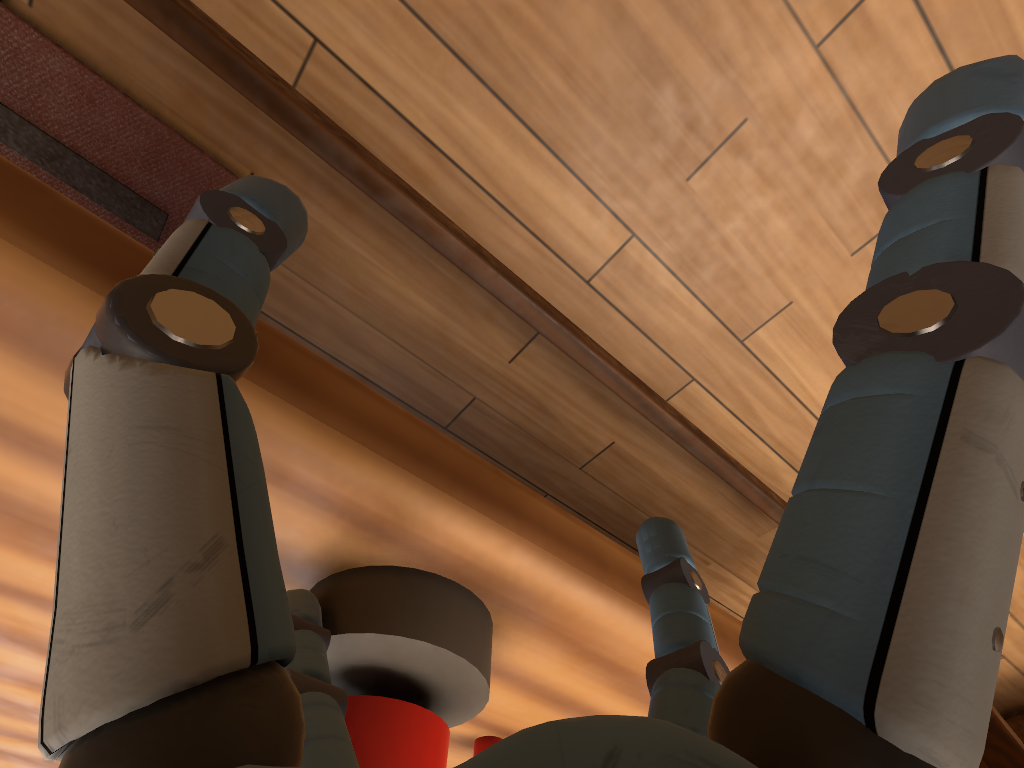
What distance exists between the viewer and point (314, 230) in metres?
0.864

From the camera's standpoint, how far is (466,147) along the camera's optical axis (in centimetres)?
78.4

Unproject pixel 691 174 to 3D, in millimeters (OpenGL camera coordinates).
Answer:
(336, 392, -803)

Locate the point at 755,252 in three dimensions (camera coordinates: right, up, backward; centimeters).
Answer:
(49.8, 26.9, -87.8)

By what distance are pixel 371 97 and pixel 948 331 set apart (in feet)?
2.956

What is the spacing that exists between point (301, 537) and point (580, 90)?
82.3 centimetres

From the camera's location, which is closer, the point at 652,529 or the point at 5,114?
the point at 652,529

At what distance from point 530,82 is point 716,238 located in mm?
459

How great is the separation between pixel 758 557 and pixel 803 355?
75.5cm

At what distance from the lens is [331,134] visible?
56.8 cm

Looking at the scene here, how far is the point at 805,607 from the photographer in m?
0.041

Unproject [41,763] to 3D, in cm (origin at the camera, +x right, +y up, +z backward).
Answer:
(-33.6, -27.1, -30.7)

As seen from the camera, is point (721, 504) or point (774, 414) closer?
point (774, 414)

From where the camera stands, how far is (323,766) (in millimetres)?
87

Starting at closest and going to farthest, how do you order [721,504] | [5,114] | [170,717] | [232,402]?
[170,717] < [232,402] < [5,114] < [721,504]

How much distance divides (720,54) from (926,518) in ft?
3.023

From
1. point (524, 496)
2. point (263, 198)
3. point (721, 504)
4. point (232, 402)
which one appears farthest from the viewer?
point (721, 504)

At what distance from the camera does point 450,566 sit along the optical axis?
0.181 meters

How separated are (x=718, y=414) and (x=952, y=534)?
3.825 ft

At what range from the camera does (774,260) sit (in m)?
0.887

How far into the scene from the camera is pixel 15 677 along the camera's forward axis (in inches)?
9.37

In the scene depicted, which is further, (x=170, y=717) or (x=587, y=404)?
(x=587, y=404)

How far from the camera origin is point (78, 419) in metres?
0.049
